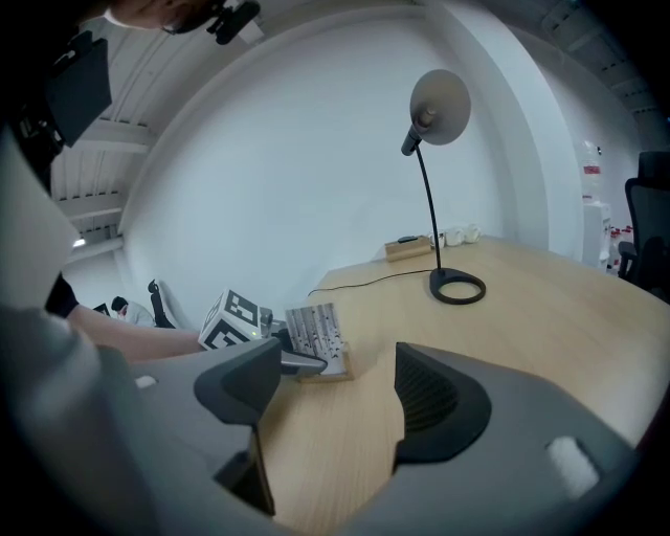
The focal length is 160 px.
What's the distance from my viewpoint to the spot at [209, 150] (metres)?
0.919 metres
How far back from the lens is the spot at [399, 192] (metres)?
0.778 metres
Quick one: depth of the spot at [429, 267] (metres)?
0.577 metres
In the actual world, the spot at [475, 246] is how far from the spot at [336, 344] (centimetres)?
78.8 centimetres
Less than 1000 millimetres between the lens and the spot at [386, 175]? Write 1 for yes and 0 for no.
1
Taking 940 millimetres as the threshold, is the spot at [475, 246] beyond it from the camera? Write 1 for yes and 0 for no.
0
